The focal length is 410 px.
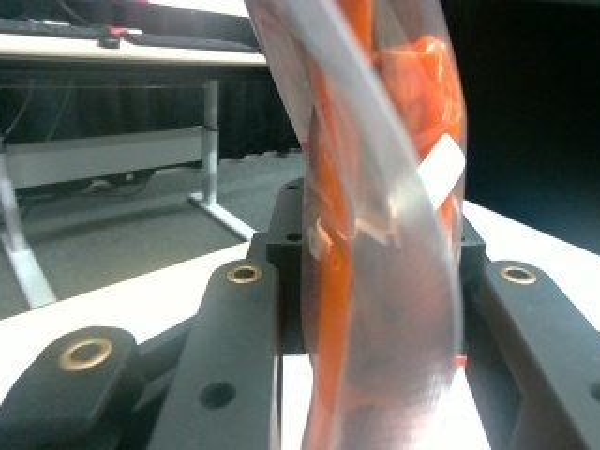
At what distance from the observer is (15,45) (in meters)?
0.934

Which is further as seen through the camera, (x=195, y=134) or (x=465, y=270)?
(x=195, y=134)

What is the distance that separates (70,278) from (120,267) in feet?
0.523

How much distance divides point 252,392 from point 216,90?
1.785m

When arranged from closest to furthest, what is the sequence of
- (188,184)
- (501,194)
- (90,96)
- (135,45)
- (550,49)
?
(550,49) → (501,194) → (135,45) → (90,96) → (188,184)

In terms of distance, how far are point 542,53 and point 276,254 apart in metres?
0.750

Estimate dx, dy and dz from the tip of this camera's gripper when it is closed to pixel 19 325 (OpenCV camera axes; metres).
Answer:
(-0.236, 0.085, 0.235)

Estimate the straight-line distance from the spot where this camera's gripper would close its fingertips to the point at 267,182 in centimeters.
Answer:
226.2

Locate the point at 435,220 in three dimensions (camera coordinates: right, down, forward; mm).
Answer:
(23, -1, 67)

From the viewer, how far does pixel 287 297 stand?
0.085 m

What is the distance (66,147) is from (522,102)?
4.766 feet

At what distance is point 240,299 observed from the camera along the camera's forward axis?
0.071 meters

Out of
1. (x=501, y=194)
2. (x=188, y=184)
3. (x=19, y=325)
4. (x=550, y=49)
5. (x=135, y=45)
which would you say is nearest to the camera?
(x=19, y=325)

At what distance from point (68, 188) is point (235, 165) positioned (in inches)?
35.39

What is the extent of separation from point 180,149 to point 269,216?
0.499 m

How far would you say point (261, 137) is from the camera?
2563mm

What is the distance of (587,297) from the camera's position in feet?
1.401

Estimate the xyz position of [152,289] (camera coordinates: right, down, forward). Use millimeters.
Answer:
(-136, 60, 390)

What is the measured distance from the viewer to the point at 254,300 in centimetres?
7.0

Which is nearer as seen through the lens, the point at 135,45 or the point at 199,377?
the point at 199,377

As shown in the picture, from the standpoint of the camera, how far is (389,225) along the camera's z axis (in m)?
0.066

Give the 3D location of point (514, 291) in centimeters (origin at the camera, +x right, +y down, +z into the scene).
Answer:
(3.8, 1.2, 6.9)

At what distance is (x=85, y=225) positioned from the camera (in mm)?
1760

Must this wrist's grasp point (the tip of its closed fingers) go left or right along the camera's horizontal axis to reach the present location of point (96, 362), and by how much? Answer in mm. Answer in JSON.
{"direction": "left", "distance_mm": 42}

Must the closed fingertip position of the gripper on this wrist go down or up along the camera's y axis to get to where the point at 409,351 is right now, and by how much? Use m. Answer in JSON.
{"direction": "down", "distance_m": 0.027}

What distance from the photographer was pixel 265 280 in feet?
0.250

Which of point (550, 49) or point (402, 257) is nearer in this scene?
point (402, 257)
